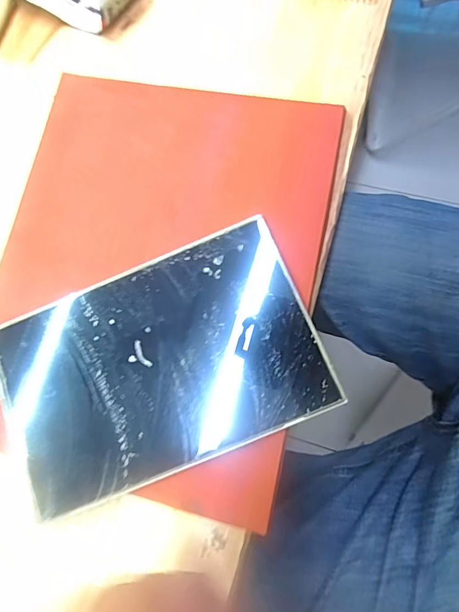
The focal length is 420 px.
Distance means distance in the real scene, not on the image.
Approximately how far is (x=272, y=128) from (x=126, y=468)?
0.714ft

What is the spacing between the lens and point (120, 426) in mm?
232

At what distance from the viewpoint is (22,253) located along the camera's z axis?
0.840 ft

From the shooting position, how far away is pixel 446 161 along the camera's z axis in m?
1.055

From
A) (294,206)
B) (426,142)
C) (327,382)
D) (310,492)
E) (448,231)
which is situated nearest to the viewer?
(327,382)

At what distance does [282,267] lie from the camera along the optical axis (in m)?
0.241

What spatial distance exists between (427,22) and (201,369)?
107.4cm

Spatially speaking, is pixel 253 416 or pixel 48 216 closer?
pixel 253 416

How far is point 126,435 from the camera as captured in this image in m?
0.231

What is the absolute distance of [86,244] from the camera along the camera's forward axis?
25.4 centimetres

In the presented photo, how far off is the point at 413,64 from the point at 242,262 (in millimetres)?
1093

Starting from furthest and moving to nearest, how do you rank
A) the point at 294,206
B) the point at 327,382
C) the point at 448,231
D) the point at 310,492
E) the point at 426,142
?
the point at 426,142
the point at 310,492
the point at 448,231
the point at 294,206
the point at 327,382

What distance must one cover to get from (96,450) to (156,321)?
0.077 m

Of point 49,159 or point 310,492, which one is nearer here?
point 49,159

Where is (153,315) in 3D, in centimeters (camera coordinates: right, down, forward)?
(-4.5, 0.5, 24.1)

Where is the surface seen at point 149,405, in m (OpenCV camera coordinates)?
(-0.044, 0.055, 0.233)

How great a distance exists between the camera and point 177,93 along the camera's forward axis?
0.264 m

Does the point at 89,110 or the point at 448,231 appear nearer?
the point at 89,110

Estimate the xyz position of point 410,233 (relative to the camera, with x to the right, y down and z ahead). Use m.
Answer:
(0.156, -0.064, 0.364)

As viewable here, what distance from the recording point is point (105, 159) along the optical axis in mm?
260

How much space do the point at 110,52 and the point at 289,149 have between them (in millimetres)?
152

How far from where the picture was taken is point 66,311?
0.244 m

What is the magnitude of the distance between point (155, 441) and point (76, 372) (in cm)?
6.0
